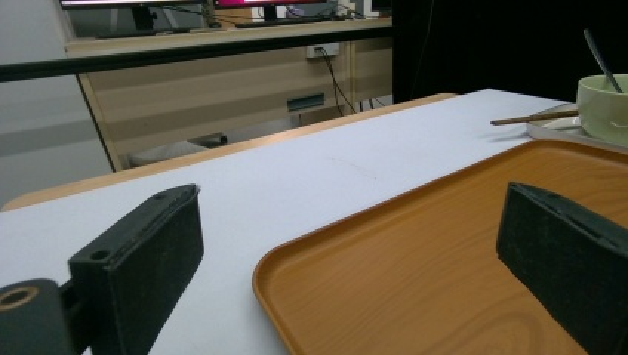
[request] does pixel (171,275) sit closer to the lens than pixel (399,90) does
Answer yes or no.
[reply] yes
[request] does pixel (211,287) sit closer to the lens than pixel (277,59) does
Answer yes or no.
[reply] yes
[request] does pixel (316,83) sit closer to the lens than pixel (225,324) does
Answer yes or no.
[reply] no
